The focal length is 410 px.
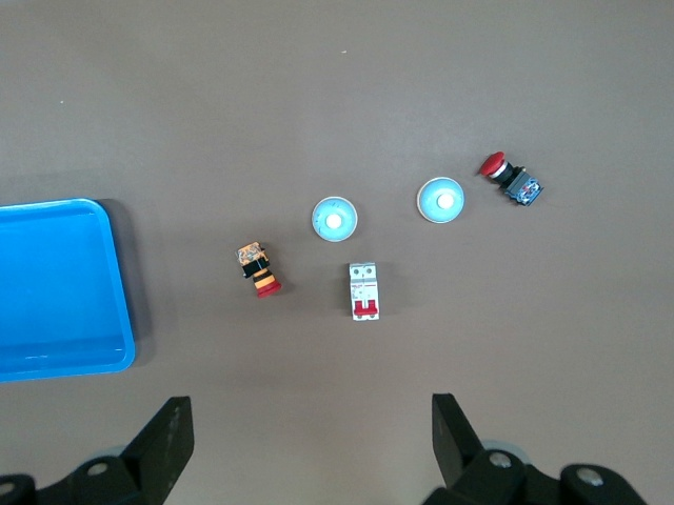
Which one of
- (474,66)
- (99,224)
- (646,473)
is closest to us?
(474,66)

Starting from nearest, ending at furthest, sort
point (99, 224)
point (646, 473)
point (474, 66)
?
point (474, 66), point (99, 224), point (646, 473)

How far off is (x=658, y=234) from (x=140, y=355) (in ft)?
2.588

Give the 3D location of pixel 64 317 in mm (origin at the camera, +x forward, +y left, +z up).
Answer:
(625, 425, -98)

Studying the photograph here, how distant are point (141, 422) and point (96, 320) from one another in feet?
0.600

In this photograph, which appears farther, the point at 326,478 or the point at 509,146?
the point at 326,478

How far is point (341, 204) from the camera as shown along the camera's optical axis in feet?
1.822

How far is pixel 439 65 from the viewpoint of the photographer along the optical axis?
54.5 centimetres

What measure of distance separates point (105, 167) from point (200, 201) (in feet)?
0.480

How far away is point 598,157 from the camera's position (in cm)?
55.6

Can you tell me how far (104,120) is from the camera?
0.576 metres

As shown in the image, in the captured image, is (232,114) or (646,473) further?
(646,473)

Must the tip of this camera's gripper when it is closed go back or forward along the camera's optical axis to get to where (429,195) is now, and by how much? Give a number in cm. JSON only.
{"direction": "forward", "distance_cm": 38.9}

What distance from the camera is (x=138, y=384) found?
645 millimetres

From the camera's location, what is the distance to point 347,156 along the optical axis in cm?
57.2

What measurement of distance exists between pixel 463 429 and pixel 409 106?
508 mm

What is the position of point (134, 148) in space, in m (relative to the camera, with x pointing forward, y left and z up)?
(0.581, 0.294, 0.151)

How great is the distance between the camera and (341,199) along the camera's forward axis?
0.563 m

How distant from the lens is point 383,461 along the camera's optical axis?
65.2cm

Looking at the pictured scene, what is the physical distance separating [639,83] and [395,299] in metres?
0.437

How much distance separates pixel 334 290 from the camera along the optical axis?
1.987 feet

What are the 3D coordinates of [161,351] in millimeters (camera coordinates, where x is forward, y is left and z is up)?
(633, 278, -153)

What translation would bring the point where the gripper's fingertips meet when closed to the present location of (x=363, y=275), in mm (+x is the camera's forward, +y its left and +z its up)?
(398, -44, 31)

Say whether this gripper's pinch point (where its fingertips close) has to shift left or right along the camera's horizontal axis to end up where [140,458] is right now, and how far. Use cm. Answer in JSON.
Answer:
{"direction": "left", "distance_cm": 4.5}

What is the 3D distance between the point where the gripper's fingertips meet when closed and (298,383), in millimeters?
494

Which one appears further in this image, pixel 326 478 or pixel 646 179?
pixel 326 478

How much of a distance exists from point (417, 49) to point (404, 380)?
47.6cm
